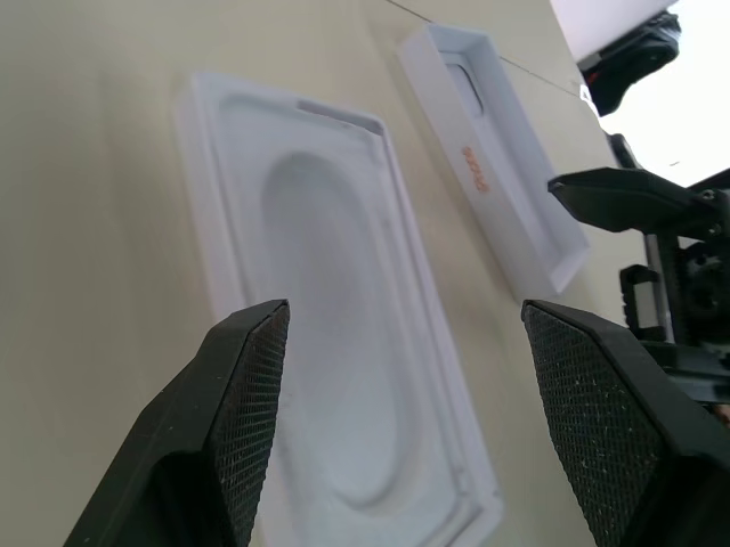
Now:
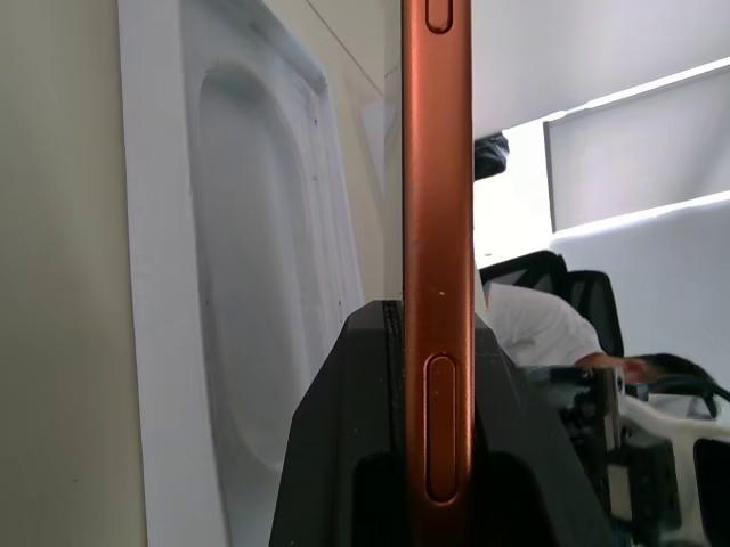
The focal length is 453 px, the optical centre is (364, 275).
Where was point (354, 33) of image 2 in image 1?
out of view
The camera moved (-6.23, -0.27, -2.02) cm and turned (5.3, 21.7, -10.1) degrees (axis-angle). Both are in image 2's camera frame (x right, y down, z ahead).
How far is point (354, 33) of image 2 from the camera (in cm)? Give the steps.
In image 1: out of view, so can't triangulate
Estimated depth ≈ 34.4 cm
